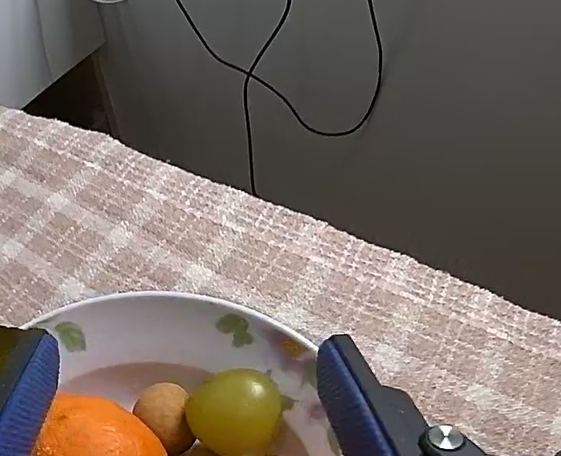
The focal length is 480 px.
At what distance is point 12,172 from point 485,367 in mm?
290

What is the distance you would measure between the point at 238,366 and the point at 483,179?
16.67 inches

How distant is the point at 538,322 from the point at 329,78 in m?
0.357

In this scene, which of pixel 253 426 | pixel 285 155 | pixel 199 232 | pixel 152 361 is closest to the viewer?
pixel 253 426

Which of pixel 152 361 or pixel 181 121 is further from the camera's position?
pixel 181 121

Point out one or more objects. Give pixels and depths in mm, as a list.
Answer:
- green grape (234, 410): 148 mm
- white flowered bowl (150, 322): 181 mm

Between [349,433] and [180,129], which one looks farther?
[180,129]

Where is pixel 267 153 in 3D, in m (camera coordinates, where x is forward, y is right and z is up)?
(0.622, -0.016, 0.096)

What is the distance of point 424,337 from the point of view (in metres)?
0.214

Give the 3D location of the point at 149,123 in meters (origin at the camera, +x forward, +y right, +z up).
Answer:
(0.685, -0.191, 0.155)

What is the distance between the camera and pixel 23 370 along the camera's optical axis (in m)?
0.087

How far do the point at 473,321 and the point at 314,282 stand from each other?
82 mm

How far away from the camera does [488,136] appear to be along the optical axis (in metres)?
0.468

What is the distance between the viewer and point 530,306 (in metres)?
0.594

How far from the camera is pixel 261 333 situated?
17.8 centimetres

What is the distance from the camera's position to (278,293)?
0.743 feet

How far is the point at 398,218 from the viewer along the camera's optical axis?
60.6 cm

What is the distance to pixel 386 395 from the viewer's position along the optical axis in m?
0.091
